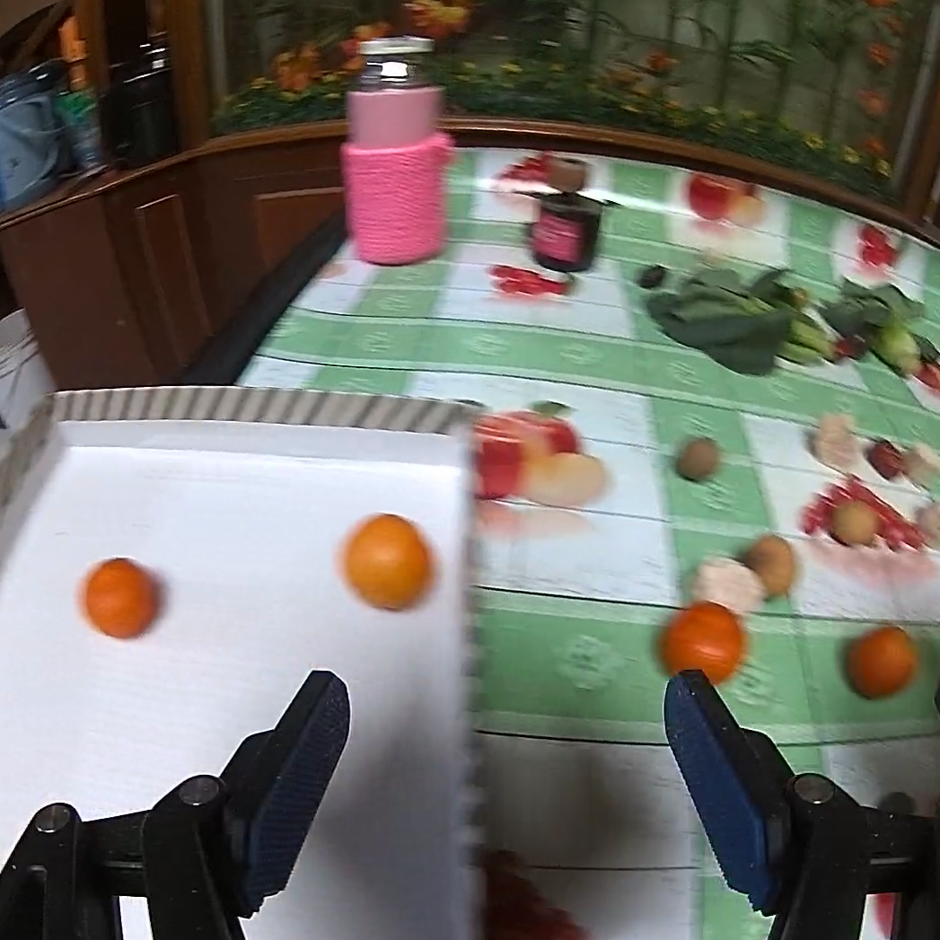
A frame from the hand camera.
1. Across, is the orange near (385, 554) bigger than 60mm? Yes or no?
No.
2. For my depth test, please say which of the pink bottle and the white tray is the farther object.
The pink bottle.
3. What's the distance to the orange near (385, 554) from the camera position?
Around 190mm.
